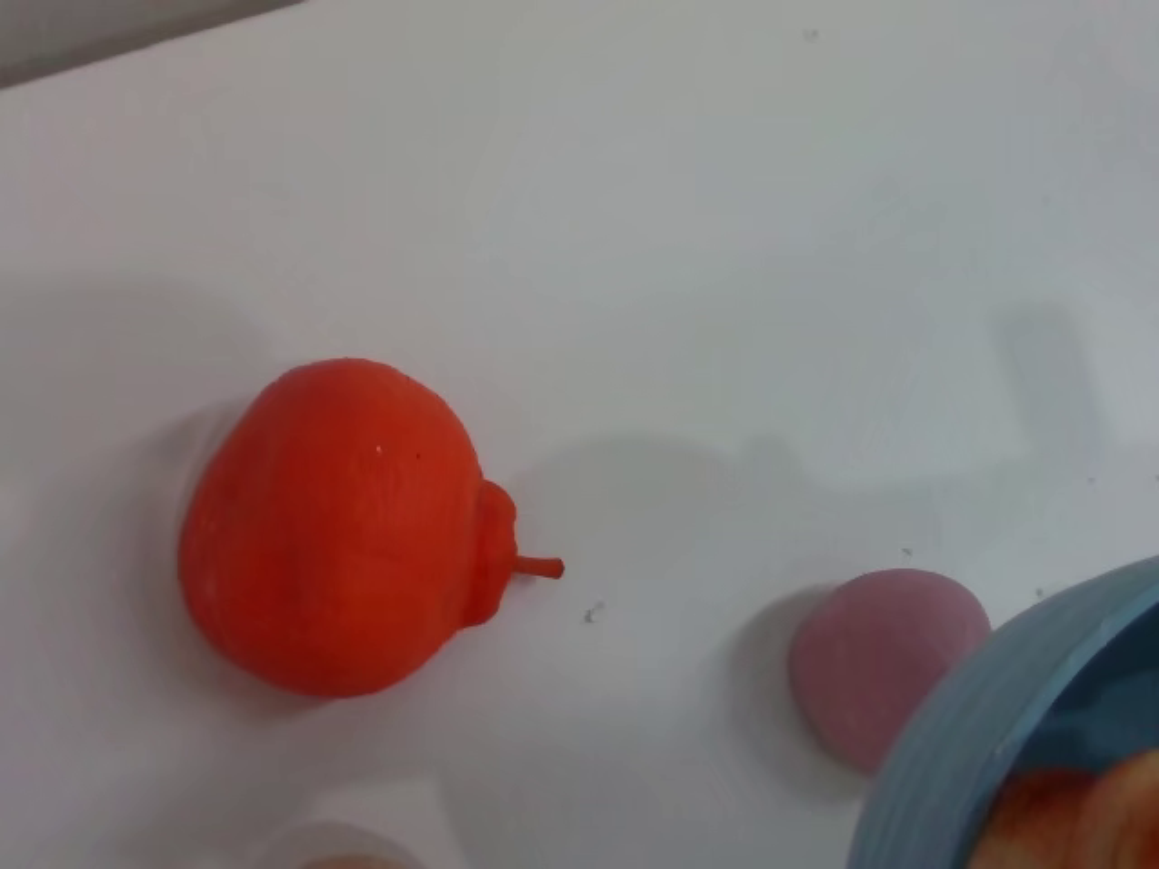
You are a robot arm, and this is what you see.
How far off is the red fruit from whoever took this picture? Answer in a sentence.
The estimated depth of the red fruit from the camera is 248 mm.

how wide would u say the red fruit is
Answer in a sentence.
The red fruit measures 79 mm across.

